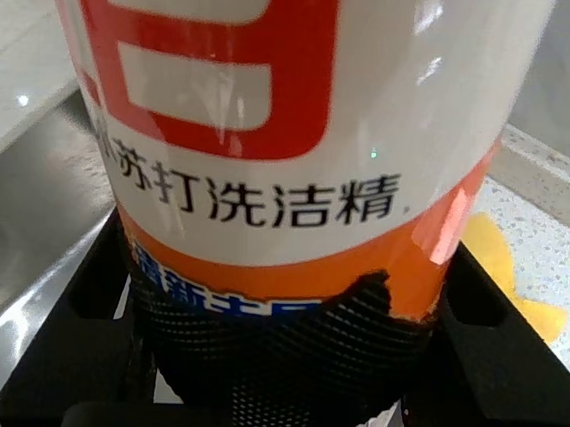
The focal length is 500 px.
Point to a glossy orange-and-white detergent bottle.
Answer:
(286, 105)

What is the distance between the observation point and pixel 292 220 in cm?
6.3

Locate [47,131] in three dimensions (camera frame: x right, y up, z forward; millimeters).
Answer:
(-230, 80, 457)

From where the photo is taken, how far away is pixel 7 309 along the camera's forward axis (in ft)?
1.778

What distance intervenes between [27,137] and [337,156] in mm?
462

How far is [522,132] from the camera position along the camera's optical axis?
15.84 inches

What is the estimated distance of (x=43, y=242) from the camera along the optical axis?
1.751 feet

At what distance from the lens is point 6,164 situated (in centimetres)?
43.7

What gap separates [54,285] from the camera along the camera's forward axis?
566 mm

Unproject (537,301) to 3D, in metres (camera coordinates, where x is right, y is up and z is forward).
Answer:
(0.172, -0.060, 0.365)

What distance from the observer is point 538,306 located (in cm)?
36.2

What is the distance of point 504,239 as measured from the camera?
0.397 m
